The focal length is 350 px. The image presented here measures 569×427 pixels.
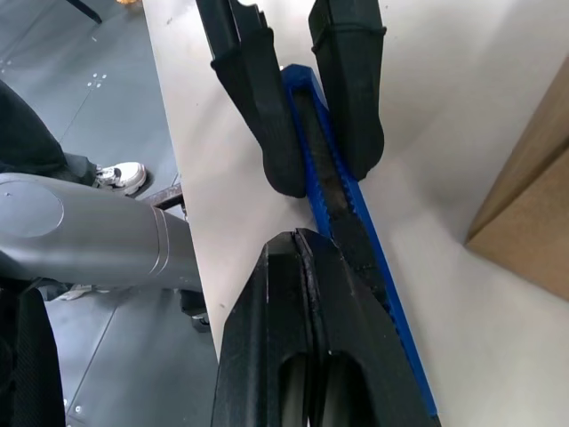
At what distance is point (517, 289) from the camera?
0.315 ft

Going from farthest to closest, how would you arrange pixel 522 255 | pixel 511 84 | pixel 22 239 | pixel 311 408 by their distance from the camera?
pixel 22 239, pixel 511 84, pixel 522 255, pixel 311 408

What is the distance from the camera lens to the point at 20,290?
0.313m

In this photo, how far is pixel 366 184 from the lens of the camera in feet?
0.389

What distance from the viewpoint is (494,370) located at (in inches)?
3.54

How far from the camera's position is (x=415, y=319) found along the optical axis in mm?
98

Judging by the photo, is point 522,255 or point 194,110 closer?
point 522,255

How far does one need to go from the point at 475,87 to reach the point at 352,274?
0.307 ft

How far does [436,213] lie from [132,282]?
34.0cm

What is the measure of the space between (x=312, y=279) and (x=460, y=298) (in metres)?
0.054

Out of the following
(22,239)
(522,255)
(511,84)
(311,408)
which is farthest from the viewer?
(22,239)

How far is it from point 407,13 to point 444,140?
6.4 cm

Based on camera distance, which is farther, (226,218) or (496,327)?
(226,218)

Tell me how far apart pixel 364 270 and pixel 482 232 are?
3.2 cm

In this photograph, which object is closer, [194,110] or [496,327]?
[496,327]

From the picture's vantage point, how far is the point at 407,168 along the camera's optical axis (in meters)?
0.117

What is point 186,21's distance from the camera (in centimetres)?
18.7

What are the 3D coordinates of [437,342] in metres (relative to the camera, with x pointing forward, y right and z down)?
(0.095, 0.044, 0.036)

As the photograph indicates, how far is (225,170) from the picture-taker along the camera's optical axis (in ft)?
0.445

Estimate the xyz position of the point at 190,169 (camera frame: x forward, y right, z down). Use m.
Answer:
(0.141, -0.035, -0.017)

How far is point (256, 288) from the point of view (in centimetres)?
6.9

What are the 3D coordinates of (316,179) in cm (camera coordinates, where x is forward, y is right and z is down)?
(11.1, 1.2, -1.0)

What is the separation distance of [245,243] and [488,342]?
7.7 cm
